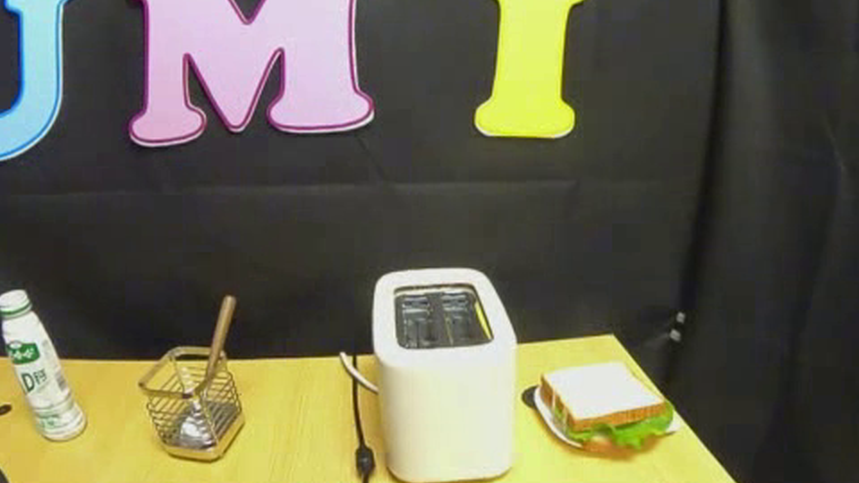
Operator: Compared to the sandwich, does the boxy white toaster lie to the left or the right in this wrist-camera image?
Robot: left
Operator: Is the boxy white toaster too wide to grasp if the fingers open to 8 cm? Return a boolean.
Robot: true
Operator: Relative to the photo, should the sandwich be pushed down or up so it arrives at the boxy white toaster?
Robot: up
